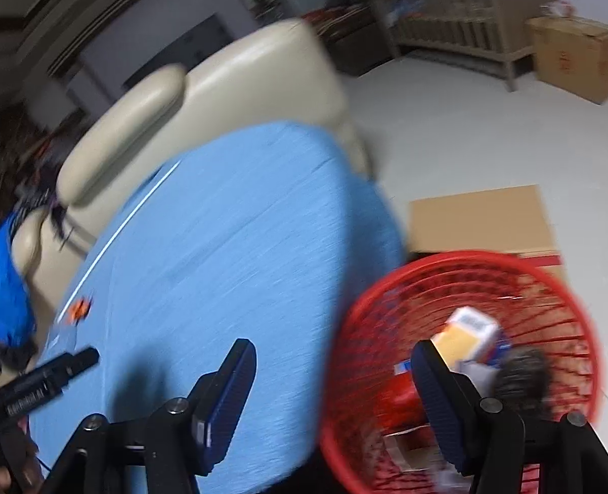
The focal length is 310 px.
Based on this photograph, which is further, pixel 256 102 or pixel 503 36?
pixel 503 36

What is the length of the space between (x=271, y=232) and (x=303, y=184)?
0.08 metres

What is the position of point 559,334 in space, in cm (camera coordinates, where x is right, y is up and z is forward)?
(22.7, -7.7, 20.1)

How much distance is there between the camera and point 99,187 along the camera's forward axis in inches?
30.95

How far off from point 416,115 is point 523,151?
0.69 metres

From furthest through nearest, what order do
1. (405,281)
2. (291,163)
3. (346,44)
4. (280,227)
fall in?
(346,44) → (291,163) → (280,227) → (405,281)

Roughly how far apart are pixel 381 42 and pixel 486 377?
2.71 m

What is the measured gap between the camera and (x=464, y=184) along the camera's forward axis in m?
1.07

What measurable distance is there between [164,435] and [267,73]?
851 millimetres

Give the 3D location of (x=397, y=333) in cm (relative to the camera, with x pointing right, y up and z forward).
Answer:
(10.0, -9.4, 31.7)

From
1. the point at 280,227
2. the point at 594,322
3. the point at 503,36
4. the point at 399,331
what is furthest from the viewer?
the point at 503,36

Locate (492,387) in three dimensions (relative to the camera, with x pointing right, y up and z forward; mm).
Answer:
(160, -119, 210)

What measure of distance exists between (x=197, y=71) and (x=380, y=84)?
170.2cm

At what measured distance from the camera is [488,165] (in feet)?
3.49

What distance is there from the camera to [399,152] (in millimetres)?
1390

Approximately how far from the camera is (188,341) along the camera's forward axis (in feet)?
1.02

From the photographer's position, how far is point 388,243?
0.35 meters

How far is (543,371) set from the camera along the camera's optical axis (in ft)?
0.61

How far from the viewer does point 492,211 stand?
41.4cm

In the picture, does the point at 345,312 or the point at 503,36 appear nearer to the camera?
the point at 345,312

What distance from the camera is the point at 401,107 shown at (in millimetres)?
1669

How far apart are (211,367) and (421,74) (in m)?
2.28
